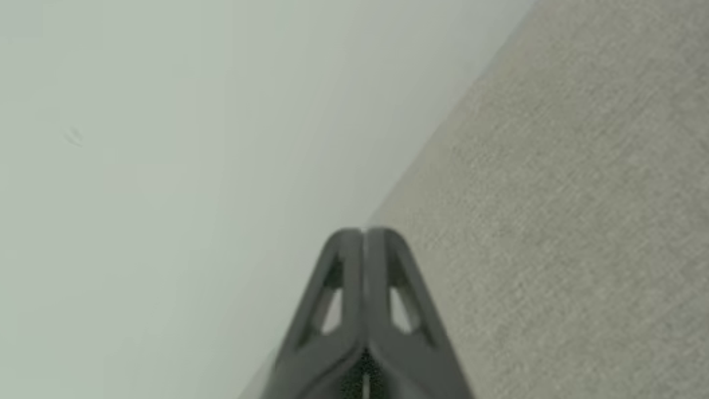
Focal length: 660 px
Camera-wise, point (153,230) or point (90,58), which is closer?
(A) point (153,230)
(B) point (90,58)
Answer: (B) point (90,58)
Camera-wise, point (371,156) or point (553,39), which is closer?
(A) point (371,156)
(B) point (553,39)
Answer: (B) point (553,39)
Camera-wise, point (689,341) or point (373,83), which is closer?
(A) point (689,341)
(B) point (373,83)
Answer: (A) point (689,341)
Taking depth into account, what's the distance between point (90,58) and point (689,341)?
(A) 60.3 cm
(B) 31.1 cm
Answer: (A) 60.3 cm
Checking: how far is point (371,156) from point (373,83)?
(A) 13.9 cm
(B) 8.4 cm
(C) 5.0 cm
Answer: (B) 8.4 cm
What distance separates point (153,230) from point (553,39)?
(A) 13.3 cm
(B) 27.0 cm
(C) 54.6 cm
Answer: (C) 54.6 cm
What's the camera depth reading for point (112,26)?
(A) 62.5 cm
(B) 199.2 cm
(C) 111.6 cm
Answer: (A) 62.5 cm
